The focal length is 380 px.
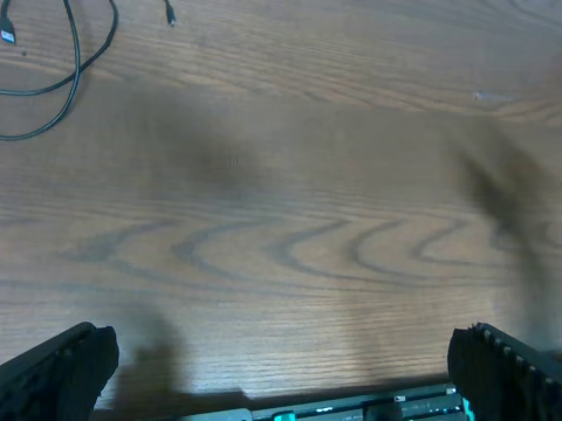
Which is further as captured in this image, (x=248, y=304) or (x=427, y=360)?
(x=427, y=360)

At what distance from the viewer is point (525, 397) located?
0.224 feet

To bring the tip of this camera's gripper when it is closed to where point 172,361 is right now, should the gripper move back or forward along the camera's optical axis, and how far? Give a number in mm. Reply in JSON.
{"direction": "forward", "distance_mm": 302}

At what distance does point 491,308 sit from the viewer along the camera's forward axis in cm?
52.0

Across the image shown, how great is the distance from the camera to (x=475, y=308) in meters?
0.51

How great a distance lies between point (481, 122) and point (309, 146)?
0.32 m

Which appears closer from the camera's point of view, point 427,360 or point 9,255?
point 9,255

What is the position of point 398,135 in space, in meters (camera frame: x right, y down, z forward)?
(0.176, -0.113, 0.566)

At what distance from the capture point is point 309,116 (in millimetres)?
533

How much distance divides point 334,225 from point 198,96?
0.24m

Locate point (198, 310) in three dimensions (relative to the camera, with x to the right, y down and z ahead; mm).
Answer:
(-91, 110, 419)

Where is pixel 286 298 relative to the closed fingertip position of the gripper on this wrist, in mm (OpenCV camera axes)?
(6, 70, 353)

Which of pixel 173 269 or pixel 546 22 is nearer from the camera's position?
pixel 173 269

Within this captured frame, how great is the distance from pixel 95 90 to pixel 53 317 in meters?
0.27

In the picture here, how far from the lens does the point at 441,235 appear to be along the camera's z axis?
1.750ft

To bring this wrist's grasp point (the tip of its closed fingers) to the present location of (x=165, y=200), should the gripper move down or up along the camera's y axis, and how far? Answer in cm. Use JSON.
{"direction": "up", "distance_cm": 4.5}

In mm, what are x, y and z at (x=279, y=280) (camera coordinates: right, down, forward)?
(-2, 83, 453)

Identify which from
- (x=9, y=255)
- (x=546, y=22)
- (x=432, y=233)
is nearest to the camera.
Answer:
(x=9, y=255)

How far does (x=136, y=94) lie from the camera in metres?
0.47

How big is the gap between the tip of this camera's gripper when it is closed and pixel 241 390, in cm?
35.2

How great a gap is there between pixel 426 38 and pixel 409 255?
0.39 metres

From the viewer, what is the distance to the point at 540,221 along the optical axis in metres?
0.59

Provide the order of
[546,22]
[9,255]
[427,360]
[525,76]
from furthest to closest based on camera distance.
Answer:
[546,22], [525,76], [427,360], [9,255]

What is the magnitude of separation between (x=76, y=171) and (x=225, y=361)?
26.8cm

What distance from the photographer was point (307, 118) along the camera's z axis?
53.1cm

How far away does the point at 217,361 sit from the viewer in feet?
1.34

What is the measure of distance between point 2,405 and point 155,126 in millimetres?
442
